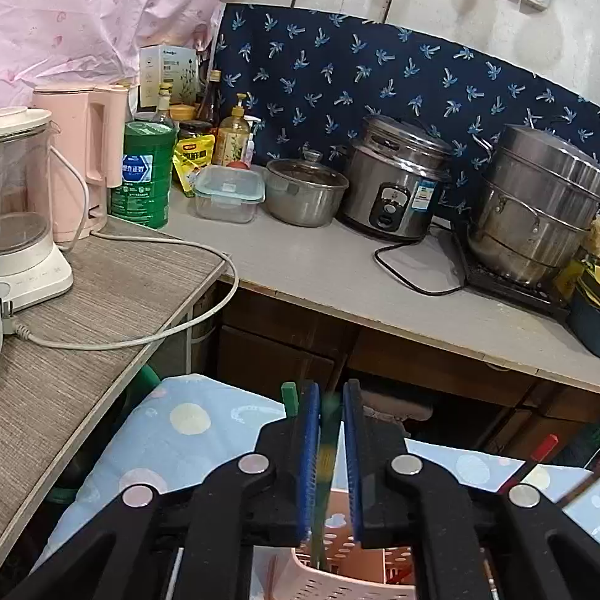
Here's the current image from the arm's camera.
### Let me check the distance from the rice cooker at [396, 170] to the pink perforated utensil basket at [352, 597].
759 millimetres

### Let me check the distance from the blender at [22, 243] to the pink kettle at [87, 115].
202 millimetres

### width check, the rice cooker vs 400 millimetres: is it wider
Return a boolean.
False

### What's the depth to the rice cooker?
780 millimetres

